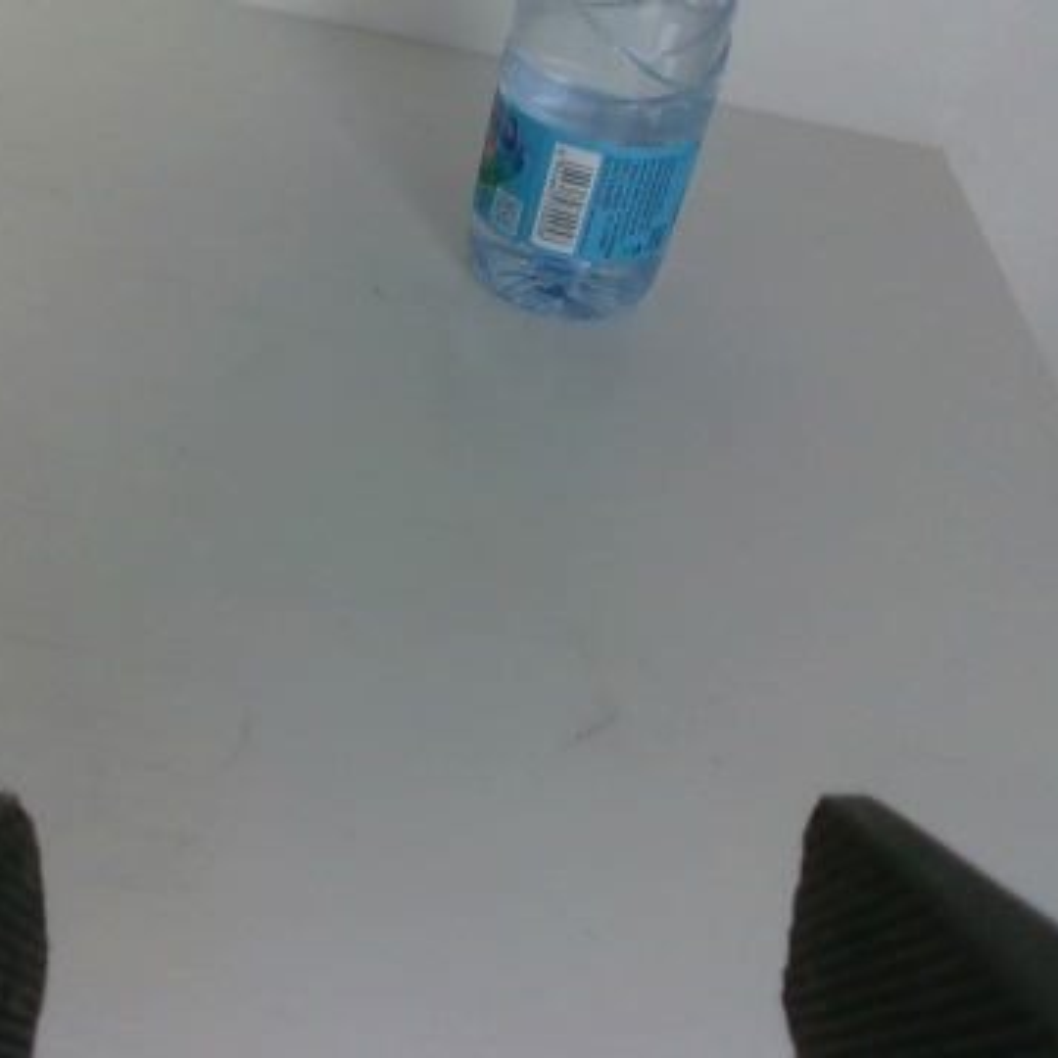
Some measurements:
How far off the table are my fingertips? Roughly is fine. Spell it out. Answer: Twelve centimetres
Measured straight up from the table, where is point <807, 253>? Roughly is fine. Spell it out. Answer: Zero centimetres
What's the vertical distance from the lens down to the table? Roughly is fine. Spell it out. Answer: Twenty-two centimetres
